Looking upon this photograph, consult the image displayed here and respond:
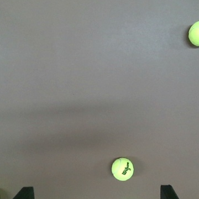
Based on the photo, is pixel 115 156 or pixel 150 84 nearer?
pixel 150 84

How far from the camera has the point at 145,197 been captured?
697 millimetres

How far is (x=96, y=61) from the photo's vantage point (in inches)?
25.27

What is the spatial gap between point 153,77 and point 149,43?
0.097 metres

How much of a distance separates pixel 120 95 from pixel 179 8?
298 mm

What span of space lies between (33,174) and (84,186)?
17.5 centimetres

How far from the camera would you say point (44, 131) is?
690 mm

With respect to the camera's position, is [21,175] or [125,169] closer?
[125,169]

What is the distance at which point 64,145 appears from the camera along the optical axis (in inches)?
27.24

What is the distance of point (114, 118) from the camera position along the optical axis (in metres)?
0.664

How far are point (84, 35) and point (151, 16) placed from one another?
19.6cm

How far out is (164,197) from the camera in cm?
14.0

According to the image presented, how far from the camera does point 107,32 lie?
626mm

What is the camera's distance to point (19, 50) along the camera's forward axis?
656 mm

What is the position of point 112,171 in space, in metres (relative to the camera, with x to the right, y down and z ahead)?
(0.041, 0.223, 0.654)

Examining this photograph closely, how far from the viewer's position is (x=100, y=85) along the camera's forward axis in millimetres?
652

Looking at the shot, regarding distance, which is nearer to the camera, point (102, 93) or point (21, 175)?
point (102, 93)

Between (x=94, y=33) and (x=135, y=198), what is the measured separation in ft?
1.796

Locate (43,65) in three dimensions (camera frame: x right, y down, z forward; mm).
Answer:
(-167, -101, 658)

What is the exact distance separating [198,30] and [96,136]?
42.0 centimetres

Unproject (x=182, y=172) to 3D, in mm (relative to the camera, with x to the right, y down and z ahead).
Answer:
(273, 240, 673)
